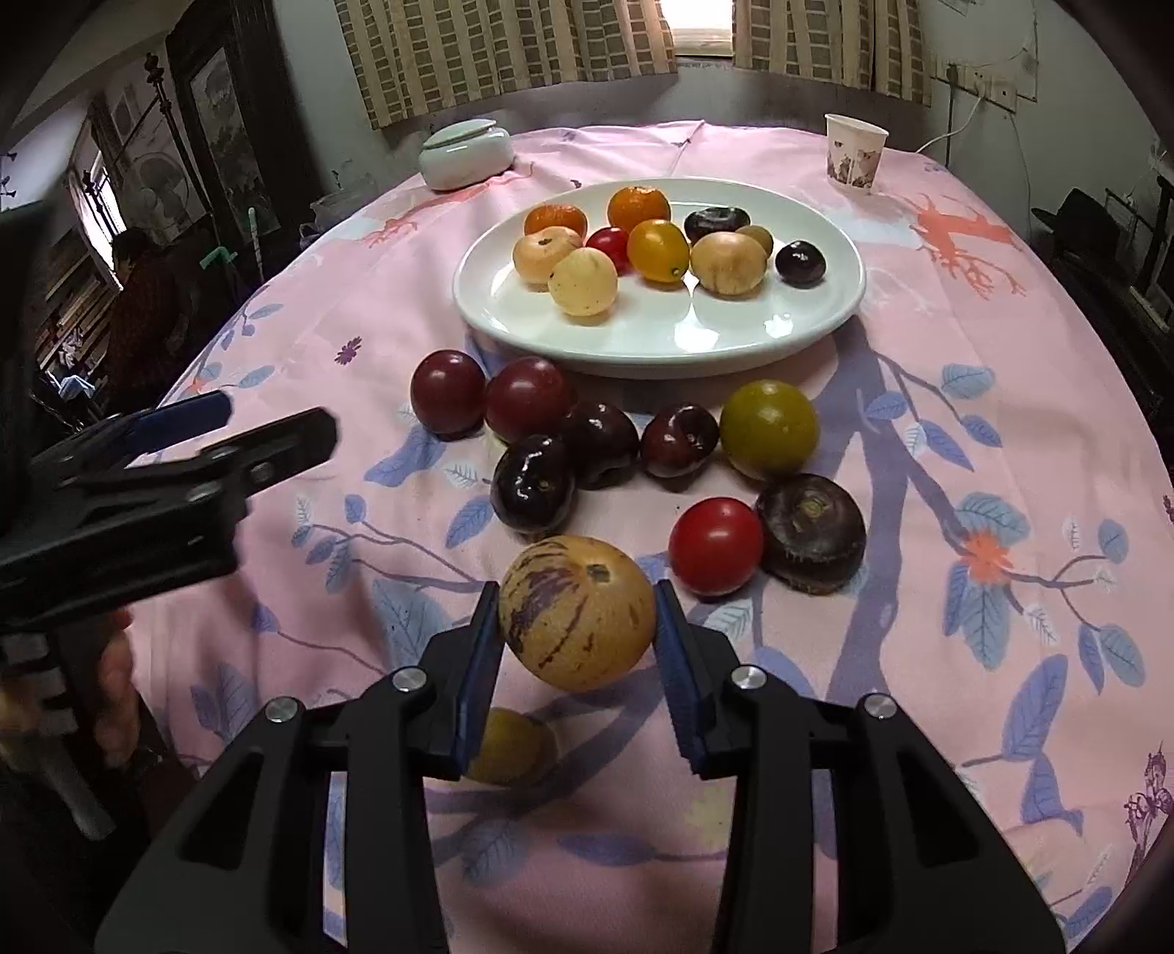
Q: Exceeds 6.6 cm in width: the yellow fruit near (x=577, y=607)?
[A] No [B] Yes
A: A
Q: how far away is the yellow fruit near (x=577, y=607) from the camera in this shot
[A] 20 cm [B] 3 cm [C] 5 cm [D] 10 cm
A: D
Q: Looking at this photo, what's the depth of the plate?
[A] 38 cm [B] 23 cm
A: B
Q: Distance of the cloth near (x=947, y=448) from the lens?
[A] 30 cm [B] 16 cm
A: B
